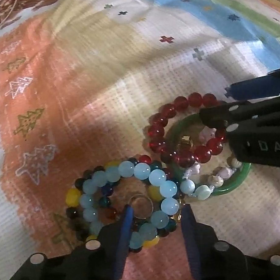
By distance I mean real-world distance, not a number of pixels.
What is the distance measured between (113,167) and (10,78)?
0.222 meters

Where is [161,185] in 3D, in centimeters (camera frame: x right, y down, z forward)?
(1.4, 3.0, 12.2)

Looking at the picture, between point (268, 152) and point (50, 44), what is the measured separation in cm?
30.6

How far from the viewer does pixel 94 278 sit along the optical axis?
57 millimetres

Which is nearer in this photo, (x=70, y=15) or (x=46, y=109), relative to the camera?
(x=46, y=109)

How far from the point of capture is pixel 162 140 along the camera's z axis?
0.151 m

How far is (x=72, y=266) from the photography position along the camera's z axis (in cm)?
5.9

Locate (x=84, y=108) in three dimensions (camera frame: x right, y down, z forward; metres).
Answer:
(-0.048, -0.028, 0.158)

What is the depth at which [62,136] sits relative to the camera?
0.149 meters

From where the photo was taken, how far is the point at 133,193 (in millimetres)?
139

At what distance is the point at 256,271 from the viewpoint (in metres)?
0.051

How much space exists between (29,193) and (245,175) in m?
0.181

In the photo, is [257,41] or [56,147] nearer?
[56,147]

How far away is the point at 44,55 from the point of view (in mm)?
231

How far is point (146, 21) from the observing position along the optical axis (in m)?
0.242

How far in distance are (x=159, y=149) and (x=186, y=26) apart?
199 mm

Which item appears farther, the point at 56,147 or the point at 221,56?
the point at 221,56

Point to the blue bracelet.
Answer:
(128, 173)
